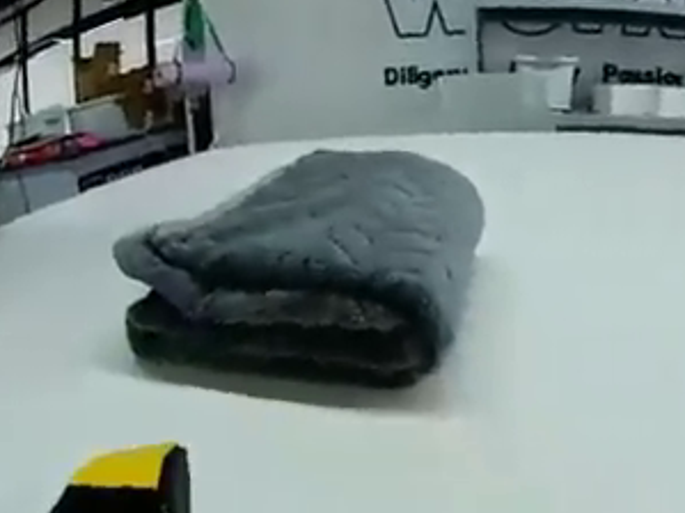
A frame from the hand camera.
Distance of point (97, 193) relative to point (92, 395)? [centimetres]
78.9cm.
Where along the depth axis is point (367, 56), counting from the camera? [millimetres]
2809mm.
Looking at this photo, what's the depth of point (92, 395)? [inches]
9.3in.
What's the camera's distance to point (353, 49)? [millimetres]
2807mm.
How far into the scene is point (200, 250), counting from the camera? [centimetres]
24.7cm.
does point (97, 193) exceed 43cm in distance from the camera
Yes.
